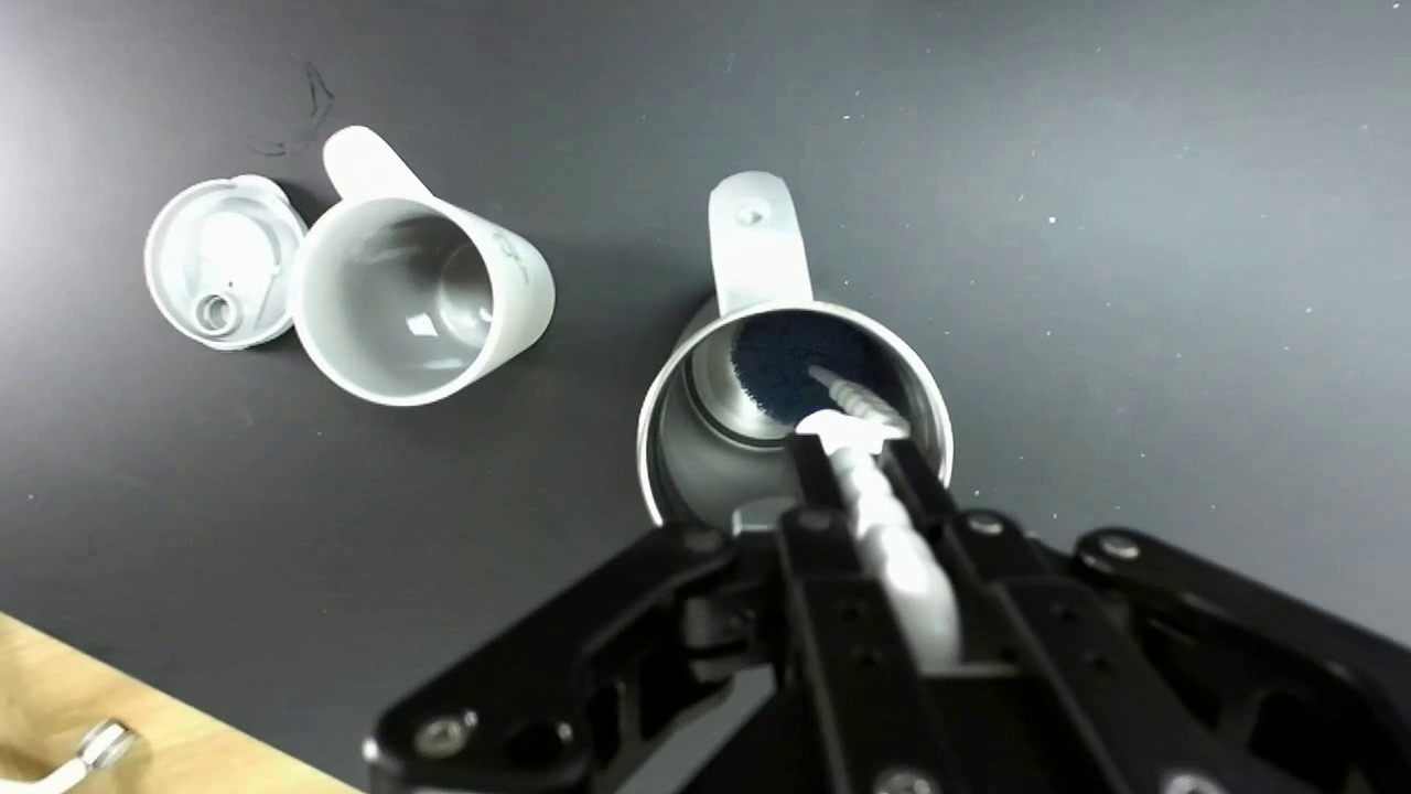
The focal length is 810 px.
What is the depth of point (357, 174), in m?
0.336
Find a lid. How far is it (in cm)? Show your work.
Pixel: (227, 229)
Endpoints: (209, 345), (235, 176)
Size in the image = √((235 - 209)² + (345 - 176)²) = 171 px
Real size ≈ 9.1 cm
Depth = focal length · real size / size in the image = 810 · 9.1 / 171 = 43.1 cm
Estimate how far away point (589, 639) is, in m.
0.098
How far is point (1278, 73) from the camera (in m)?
0.413
